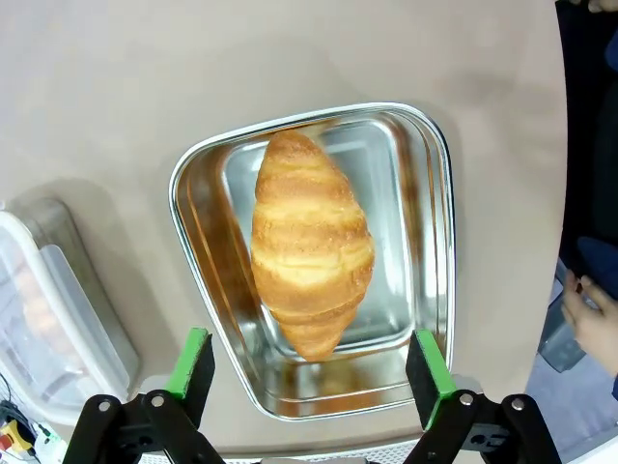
1. To grasp the bread at x=312, y=249, what opening width is needed?
A. 0.042m B. 0.066m
B
2. Tell me how far into the scene the open steel airtight container at x=406, y=193 sits, measured from the camera.
A. 0.197m B. 0.140m
A
3. Distance between the open steel airtight container at x=406, y=193 and the bread at x=312, y=249 please
A. 0.069m B. 0.135m
A
